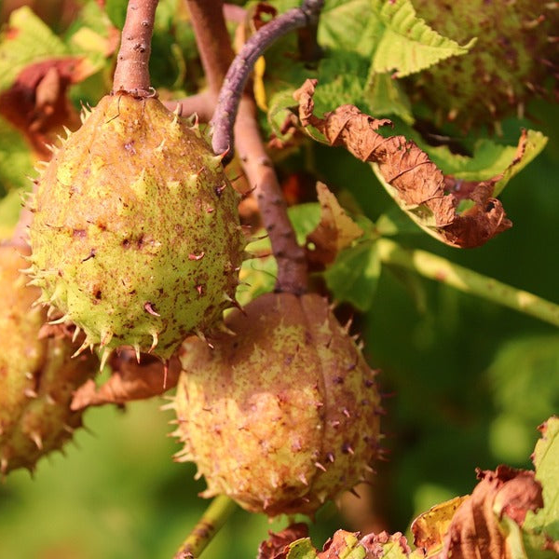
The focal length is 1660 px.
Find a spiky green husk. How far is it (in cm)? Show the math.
Position in the image: (136, 229)
Endpoints: (121, 95), (151, 352)
Apparent span = √((151 - 121)² + (352 - 95)²) = 259 px
Actual span ≈ 5.5 cm
Depth = focal length · actual span / apparent span = 1660 · 5.5 / 259 = 35.3 cm
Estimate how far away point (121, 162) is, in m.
0.354
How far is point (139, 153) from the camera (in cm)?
35.5
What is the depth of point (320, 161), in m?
0.459
